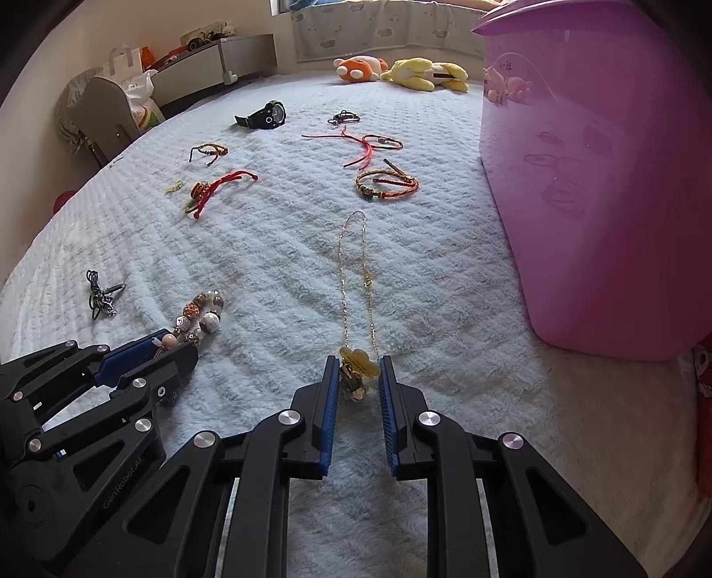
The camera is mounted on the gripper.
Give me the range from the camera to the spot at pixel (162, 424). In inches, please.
4.4 inches

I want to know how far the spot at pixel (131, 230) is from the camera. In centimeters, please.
22.7 centimeters

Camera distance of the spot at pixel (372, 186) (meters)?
0.237 meters

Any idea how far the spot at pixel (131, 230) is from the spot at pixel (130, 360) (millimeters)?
217 millimeters

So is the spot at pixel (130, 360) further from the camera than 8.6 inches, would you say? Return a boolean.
False

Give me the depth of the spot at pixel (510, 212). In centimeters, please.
17.4 centimeters

